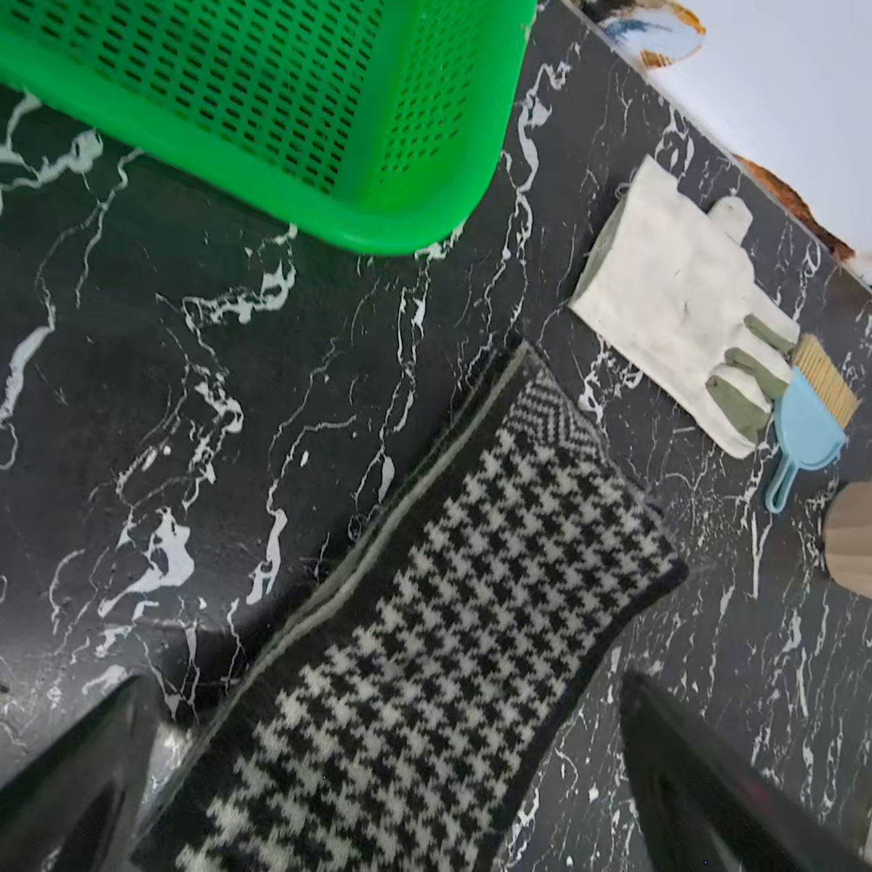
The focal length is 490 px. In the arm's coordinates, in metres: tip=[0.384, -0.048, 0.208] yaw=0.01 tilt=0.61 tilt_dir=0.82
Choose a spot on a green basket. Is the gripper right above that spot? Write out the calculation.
Green basket: at (336, 107)
Spot straight below the gripper: (243, 511)
Error right in the image ≈ 0.055 m
Error up in the image ≈ 0.215 m
Image right, in the arm's axes = (cos(yaw), sin(yaw)) = (cos(0.01), sin(0.01)) = (1.000, 0.010)
Image up, in the arm's axes = (-sin(yaw), cos(yaw)) = (-0.010, 1.000)
Move = error right · image right + error up · image up = 0.055 · (1.000, 0.010) + 0.215 · (-0.010, 1.000) = (0.053, 0.216) m
New position = tip + move = (0.384, -0.048) + (0.053, 0.216) = (0.437, 0.168) m
Distance to move = √(0.053² + 0.216²) = 0.222 m
Lined up (within 0.02 m)? 0.222 ≥ 0.02, so no
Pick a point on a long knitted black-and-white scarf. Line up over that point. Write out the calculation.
Long knitted black-and-white scarf: at (400, 743)
Spot straight below the gripper: (243, 511)
Error right in the image ≈ 0.090 m
Error up in the image ≈ -0.141 m
Image right, in the arm's axes = (cos(yaw), sin(yaw)) = (cos(0.01), sin(0.01)) = (1.000, 0.010)
Image up, in the arm's axes = (-sin(yaw), cos(yaw)) = (-0.010, 1.000)
Move = error right · image right + error up · image up = 0.090 · (1.000, 0.010) + (-0.141) · (-0.010, 1.000) = (0.091, -0.140) m
New position = tip + move = (0.384, -0.048) + (0.091, -0.140) = (0.475, -0.188) m
Distance to move = √(0.091² + (-0.140)²) = 0.167 m
Already lined up (within 0.02 m)? 0.167 ≥ 0.02, so no
